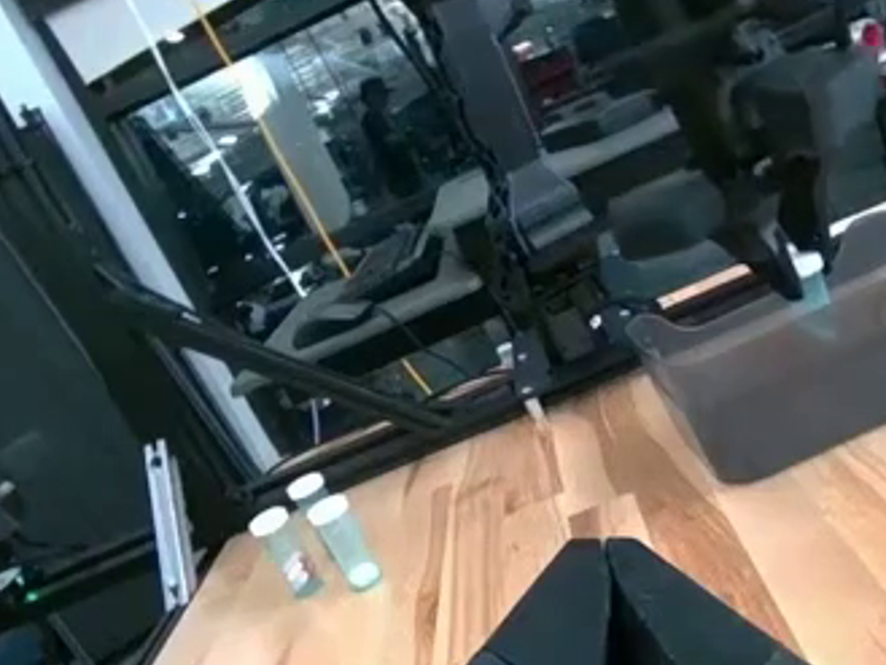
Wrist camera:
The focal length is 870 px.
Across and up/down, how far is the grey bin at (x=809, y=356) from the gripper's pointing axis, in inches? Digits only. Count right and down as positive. 5.4, 3.0
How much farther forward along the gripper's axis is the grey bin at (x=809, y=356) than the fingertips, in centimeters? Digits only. 35.3
